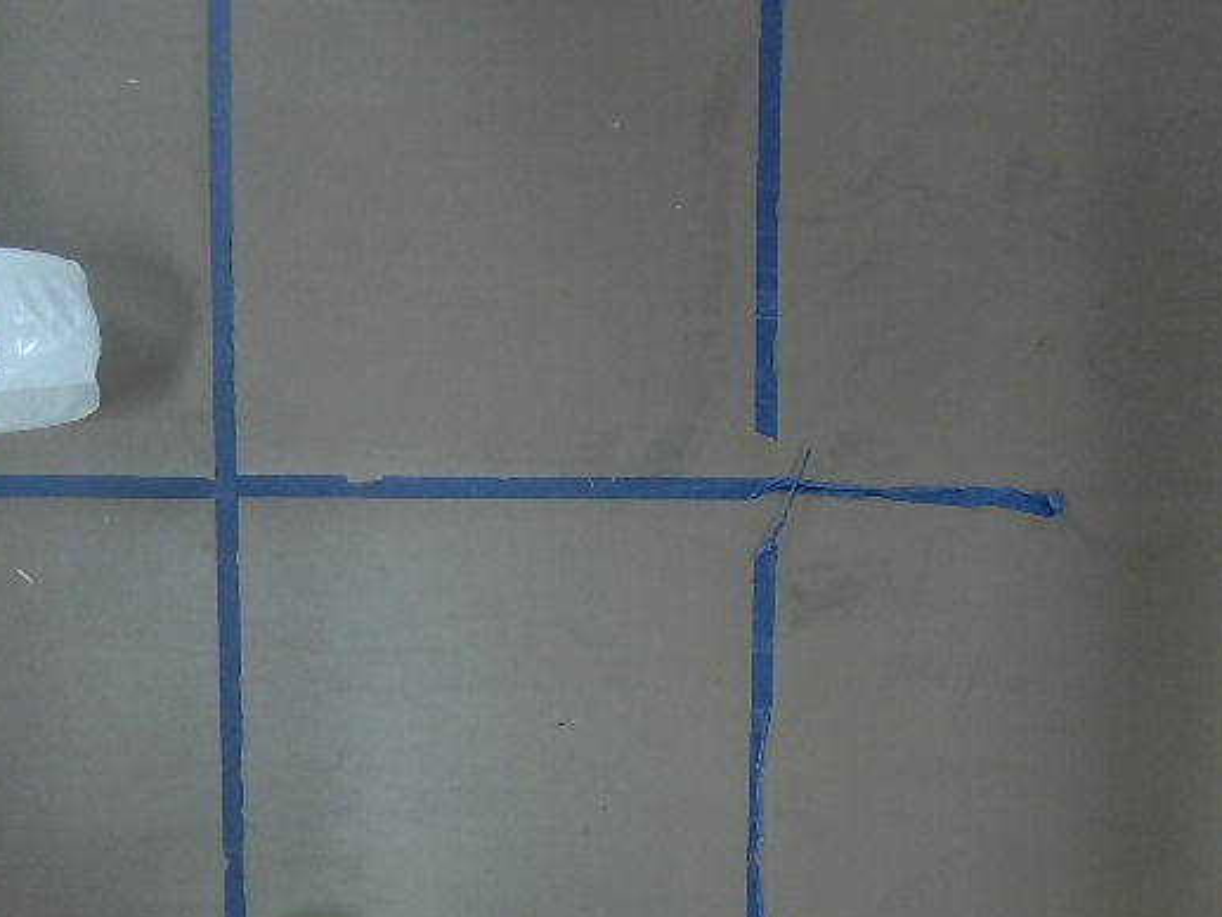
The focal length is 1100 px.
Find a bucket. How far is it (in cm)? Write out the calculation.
Pixel: (15, 346)
Opposite edges: (16, 249), (16, 431)
Span in the image = 431 − 249 = 182 px
Physical span ≈ 7.4 cm
Distance from the camera = focal length × physical span ÷ span in the image = 1100 × 7.4 ÷ 182 = 44.7 cm
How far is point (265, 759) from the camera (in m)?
0.504
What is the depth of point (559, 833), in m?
0.508
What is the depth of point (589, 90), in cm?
48.3
